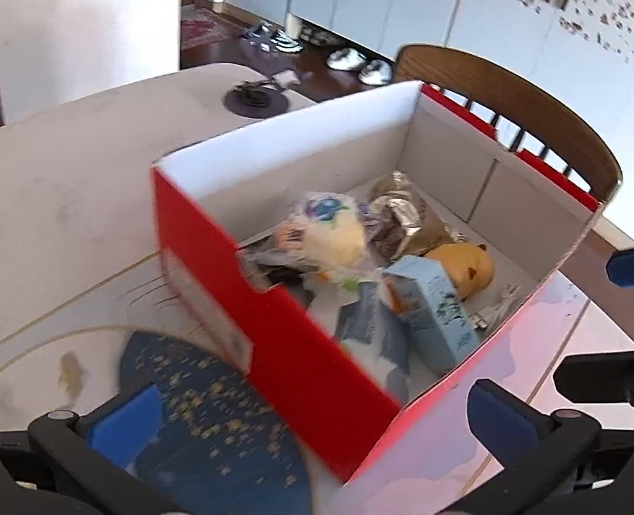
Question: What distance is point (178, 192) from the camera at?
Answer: 266 mm.

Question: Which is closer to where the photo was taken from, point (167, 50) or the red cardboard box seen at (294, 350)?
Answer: The red cardboard box seen at (294, 350).

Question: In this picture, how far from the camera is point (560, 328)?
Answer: 380 mm.

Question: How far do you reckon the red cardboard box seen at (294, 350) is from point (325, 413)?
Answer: 39 mm.

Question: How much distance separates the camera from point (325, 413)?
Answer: 241 mm.

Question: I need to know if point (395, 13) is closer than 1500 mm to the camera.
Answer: No.

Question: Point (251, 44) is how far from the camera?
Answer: 2477 mm.

